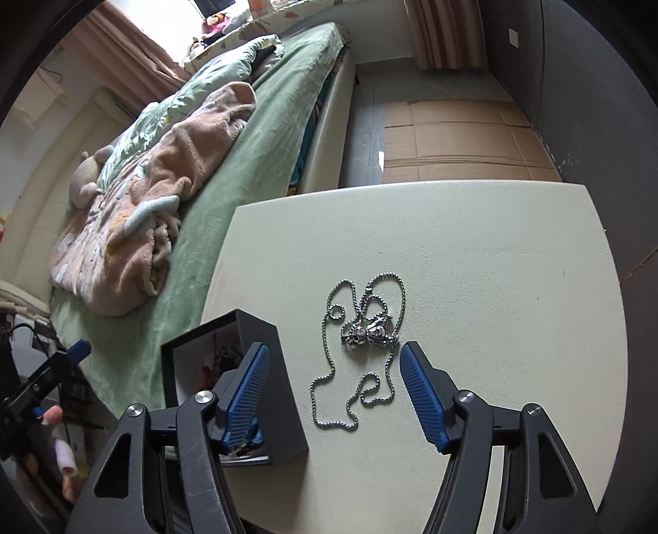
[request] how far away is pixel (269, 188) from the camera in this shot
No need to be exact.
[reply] 40 cm
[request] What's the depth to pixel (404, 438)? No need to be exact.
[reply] 16 cm
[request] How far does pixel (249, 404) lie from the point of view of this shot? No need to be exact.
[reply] 8 cm
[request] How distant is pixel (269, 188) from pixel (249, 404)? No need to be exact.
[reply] 38 cm
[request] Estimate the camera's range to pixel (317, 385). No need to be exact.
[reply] 19 cm
